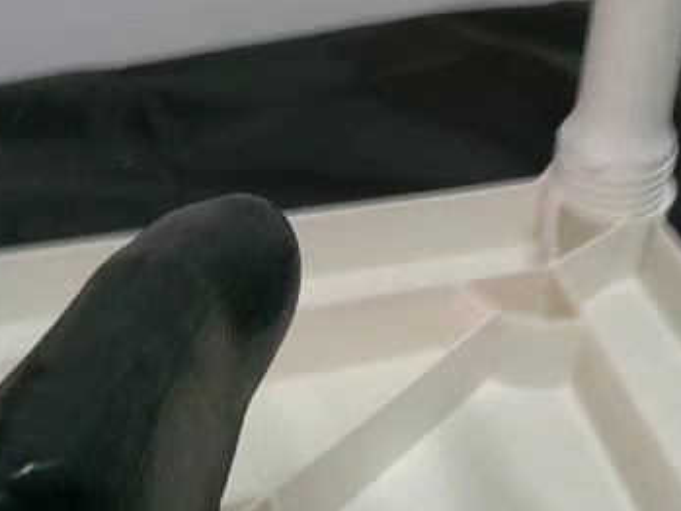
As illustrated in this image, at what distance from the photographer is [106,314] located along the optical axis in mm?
71

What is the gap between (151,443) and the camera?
0.065m

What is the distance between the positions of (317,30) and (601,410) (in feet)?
0.982

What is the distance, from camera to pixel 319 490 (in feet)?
0.836

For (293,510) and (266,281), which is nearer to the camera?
(266,281)

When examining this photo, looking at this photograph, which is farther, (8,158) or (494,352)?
(8,158)

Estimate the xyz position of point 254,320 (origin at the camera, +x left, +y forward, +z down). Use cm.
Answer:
(0.9, 8.8, 0.7)

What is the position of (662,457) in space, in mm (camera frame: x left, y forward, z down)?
(-108, 262, 68)

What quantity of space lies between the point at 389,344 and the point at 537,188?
0.088 meters

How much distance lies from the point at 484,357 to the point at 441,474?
0.150 feet

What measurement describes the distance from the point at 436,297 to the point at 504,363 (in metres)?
0.035

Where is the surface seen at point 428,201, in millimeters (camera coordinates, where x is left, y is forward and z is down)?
(-35, 309, -21)

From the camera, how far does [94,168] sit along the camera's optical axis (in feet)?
1.364

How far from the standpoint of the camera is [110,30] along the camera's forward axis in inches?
17.70

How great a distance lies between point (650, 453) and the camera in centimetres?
26.4

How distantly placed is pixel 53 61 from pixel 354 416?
285 millimetres

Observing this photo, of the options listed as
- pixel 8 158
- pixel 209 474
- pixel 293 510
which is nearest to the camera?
pixel 209 474

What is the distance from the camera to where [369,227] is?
1.017 feet

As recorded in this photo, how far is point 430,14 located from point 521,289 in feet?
0.871

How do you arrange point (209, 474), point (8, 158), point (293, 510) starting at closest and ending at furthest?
point (209, 474) < point (293, 510) < point (8, 158)

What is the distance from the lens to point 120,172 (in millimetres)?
411

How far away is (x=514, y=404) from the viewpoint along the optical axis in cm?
28.4

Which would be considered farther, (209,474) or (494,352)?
(494,352)
